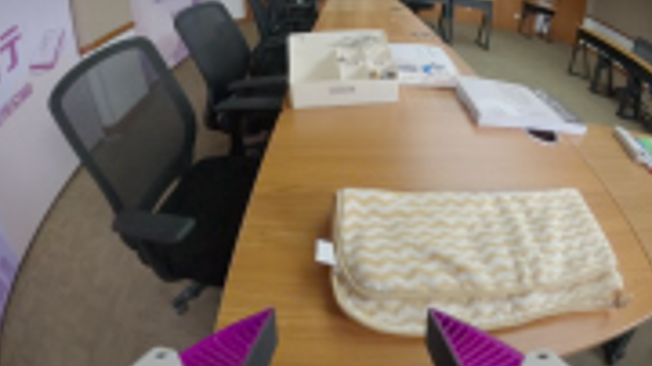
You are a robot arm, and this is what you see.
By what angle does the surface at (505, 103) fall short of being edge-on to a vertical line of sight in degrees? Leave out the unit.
90
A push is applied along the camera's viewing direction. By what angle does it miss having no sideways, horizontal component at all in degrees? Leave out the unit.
50
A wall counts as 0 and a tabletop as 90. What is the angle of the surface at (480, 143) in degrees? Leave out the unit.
90
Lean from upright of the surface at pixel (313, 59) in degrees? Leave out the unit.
45
